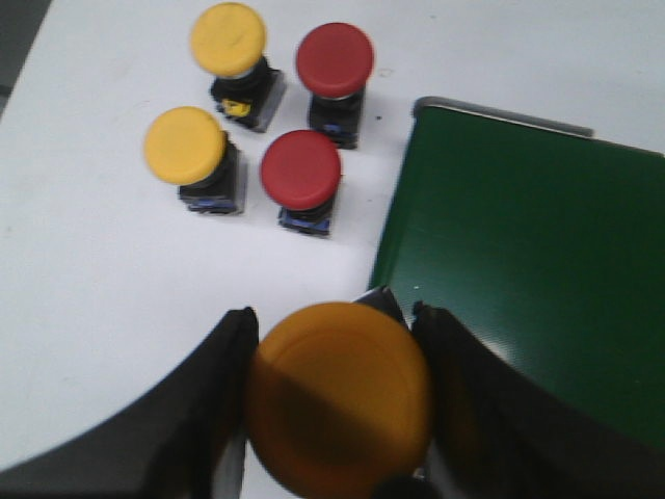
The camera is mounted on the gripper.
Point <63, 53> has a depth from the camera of 341 millimeters.
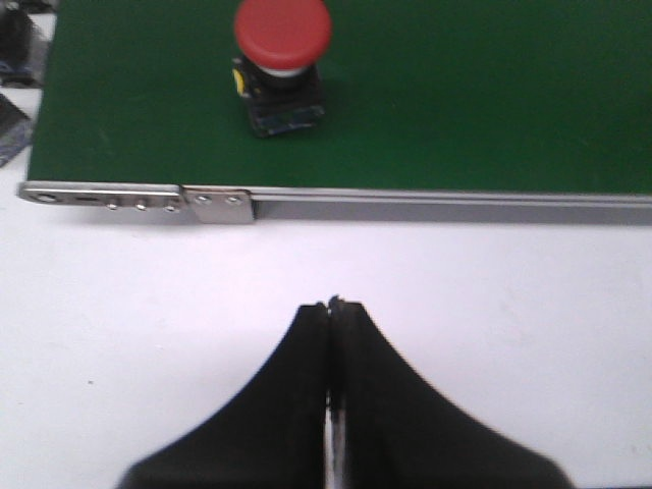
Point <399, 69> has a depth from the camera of 283 millimeters.
